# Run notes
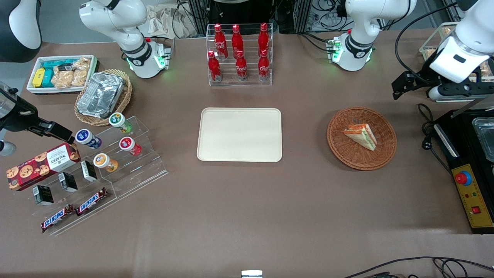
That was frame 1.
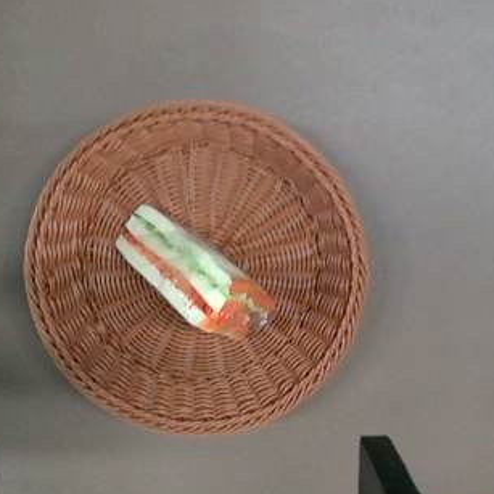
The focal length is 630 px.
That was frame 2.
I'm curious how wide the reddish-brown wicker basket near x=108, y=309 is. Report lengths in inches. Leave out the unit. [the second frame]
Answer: 11.5
